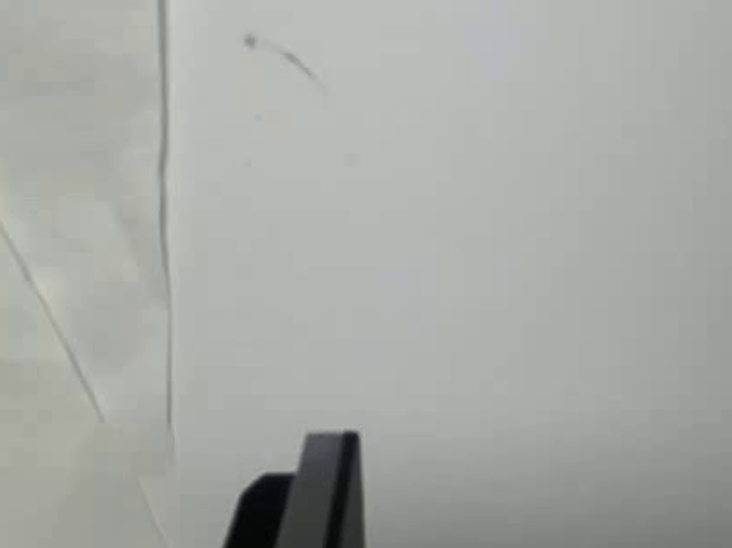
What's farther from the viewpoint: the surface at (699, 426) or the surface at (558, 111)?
the surface at (699, 426)
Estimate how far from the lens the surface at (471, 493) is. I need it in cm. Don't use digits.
forty centimetres
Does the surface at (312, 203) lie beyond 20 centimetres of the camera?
yes
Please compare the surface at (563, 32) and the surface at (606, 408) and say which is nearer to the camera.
the surface at (563, 32)
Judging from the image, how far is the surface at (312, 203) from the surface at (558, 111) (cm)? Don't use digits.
seven centimetres
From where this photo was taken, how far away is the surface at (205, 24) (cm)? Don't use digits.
thirty-one centimetres
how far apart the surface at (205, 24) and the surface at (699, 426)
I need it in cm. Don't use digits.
twenty centimetres
